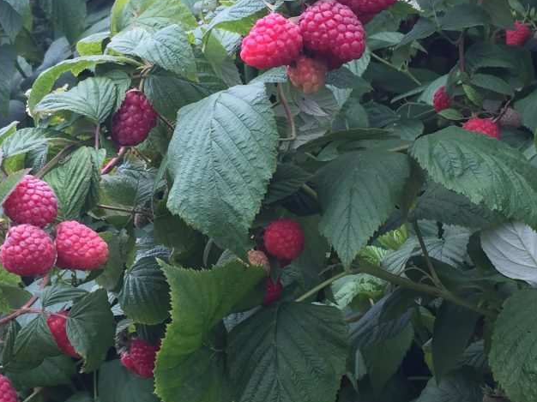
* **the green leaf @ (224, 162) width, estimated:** 0.036 m.
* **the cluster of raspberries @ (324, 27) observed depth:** 0.451 m.
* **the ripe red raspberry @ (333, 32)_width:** 0.020 m.
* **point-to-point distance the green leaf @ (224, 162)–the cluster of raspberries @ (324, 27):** 0.061 m.
